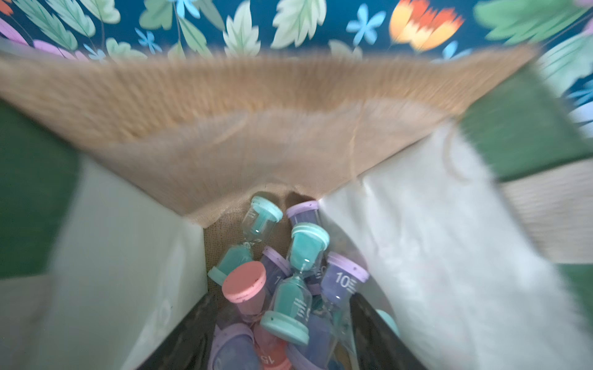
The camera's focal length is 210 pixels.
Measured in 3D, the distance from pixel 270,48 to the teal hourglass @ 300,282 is 24 cm.
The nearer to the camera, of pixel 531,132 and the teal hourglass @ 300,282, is pixel 531,132.
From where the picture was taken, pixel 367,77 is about 7 cm away.
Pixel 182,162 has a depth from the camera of 9 cm.
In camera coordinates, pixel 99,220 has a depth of 7 cm.
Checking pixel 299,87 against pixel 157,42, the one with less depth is pixel 299,87.
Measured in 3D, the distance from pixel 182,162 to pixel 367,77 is 8 cm.
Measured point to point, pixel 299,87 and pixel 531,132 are 10 cm apart.
